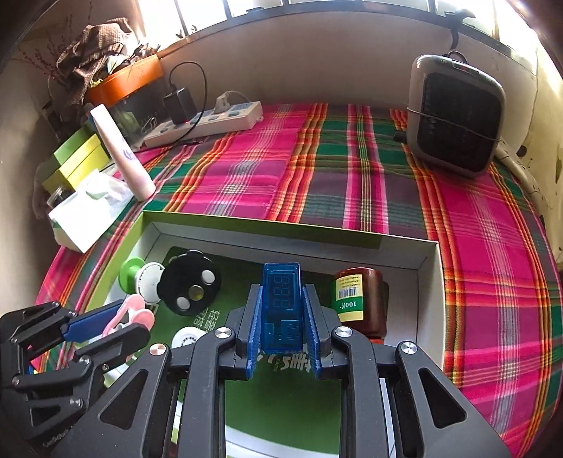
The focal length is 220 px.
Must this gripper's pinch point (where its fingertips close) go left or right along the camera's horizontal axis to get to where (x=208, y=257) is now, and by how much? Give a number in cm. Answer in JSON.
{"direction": "left", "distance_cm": 6.0}

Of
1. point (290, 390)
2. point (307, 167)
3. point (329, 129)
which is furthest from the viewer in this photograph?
point (329, 129)

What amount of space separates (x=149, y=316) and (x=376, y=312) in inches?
5.24

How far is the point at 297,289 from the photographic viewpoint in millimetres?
121

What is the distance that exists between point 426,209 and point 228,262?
18.4 centimetres

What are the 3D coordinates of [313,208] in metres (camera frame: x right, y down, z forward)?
(0.030, -0.025, 0.189)

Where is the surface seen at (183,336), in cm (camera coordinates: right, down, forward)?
(-6.1, 6.2, 11.6)

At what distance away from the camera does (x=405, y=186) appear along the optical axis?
0.621 feet

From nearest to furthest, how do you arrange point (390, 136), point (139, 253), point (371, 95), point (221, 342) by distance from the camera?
point (221, 342) < point (139, 253) < point (390, 136) < point (371, 95)

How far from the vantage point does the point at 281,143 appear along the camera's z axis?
0.270m

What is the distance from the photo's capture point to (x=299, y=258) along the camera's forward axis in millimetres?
154

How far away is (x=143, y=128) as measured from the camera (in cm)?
45.8

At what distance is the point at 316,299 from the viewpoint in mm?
104

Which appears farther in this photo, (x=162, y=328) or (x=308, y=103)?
(x=308, y=103)

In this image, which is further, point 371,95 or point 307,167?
point 371,95

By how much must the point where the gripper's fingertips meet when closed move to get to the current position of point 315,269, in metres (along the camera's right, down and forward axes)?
(0.024, -0.013, 0.020)

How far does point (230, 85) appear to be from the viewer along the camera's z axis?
412mm

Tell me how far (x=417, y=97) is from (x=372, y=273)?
7.80 inches

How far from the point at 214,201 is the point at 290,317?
0.499 ft

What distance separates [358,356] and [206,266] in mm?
114

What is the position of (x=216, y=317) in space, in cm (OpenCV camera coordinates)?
(-4.5, 5.7, 14.1)

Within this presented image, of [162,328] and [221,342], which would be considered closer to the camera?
[221,342]

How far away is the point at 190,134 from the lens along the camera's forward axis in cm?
33.8

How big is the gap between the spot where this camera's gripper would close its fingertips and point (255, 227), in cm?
4.9

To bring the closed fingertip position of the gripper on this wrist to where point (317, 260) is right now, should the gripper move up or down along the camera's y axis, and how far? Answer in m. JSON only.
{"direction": "up", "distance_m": 0.020}

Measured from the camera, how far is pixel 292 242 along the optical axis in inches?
5.72

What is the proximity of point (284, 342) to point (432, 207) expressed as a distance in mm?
177
